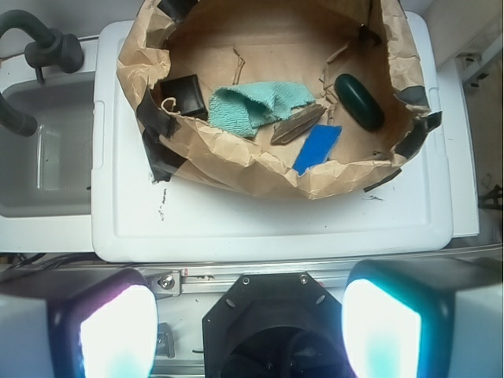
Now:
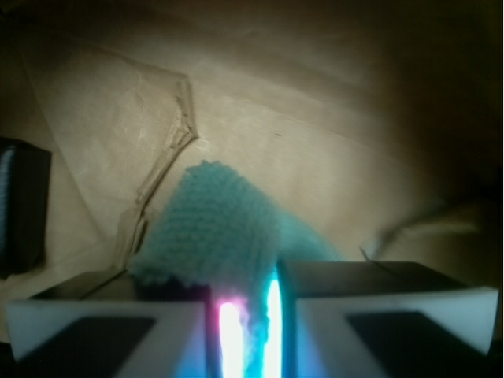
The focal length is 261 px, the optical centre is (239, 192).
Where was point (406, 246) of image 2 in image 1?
[335, 71]
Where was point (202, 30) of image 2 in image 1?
[234, 28]
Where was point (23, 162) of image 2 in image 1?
[197, 82]
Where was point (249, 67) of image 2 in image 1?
[253, 34]
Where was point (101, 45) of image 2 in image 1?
[203, 46]
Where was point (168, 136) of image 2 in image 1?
[235, 65]
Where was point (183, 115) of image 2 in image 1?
[238, 57]
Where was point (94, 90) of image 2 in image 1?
[206, 60]
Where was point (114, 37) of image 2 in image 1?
[206, 42]
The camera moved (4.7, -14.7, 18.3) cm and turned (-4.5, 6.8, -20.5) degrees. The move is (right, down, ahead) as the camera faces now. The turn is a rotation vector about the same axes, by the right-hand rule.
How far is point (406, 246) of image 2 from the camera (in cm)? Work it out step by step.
Same point in image 1: (335, 71)
Lens distortion: too large to triangulate
Depth by eye ≈ 11.6 cm
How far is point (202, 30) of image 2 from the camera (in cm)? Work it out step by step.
Same point in image 1: (234, 28)
Lens distortion: too large to triangulate
Depth by eye ≈ 9.9 cm
